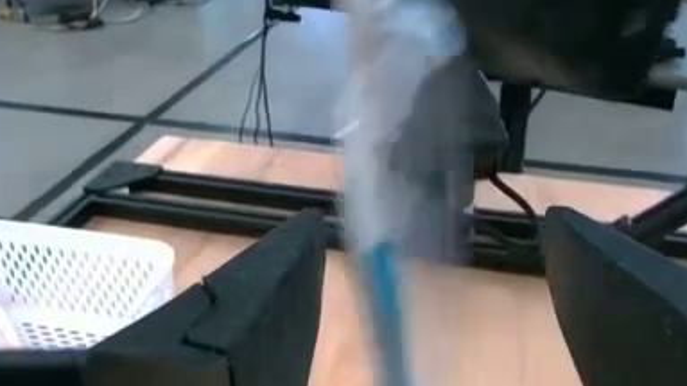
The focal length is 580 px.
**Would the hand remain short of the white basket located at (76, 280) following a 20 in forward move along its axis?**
no

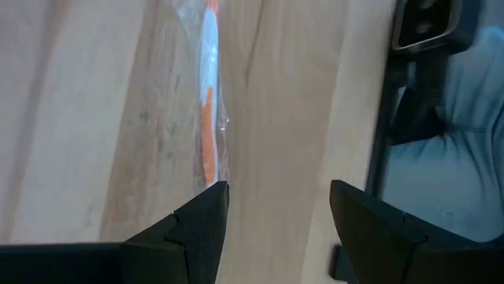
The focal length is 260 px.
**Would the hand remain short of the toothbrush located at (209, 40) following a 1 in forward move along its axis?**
yes

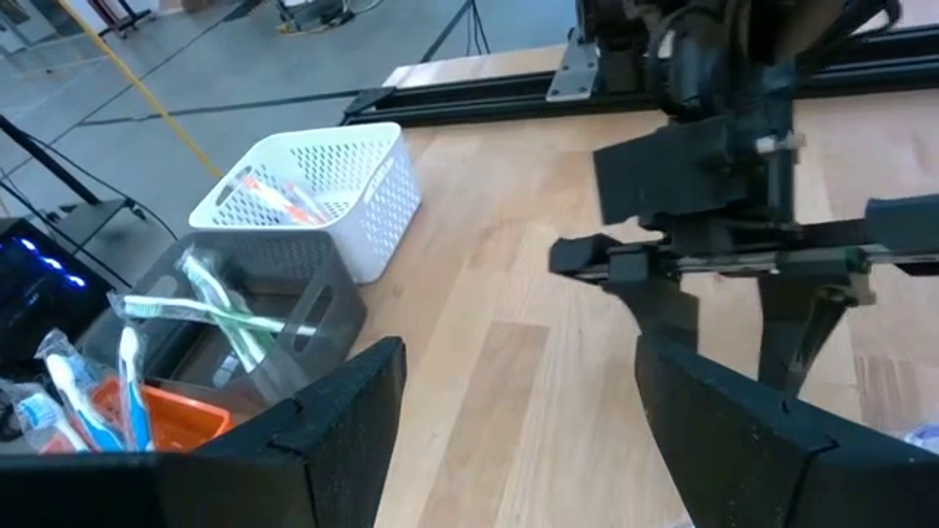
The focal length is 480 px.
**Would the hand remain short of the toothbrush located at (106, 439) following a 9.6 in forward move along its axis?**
no

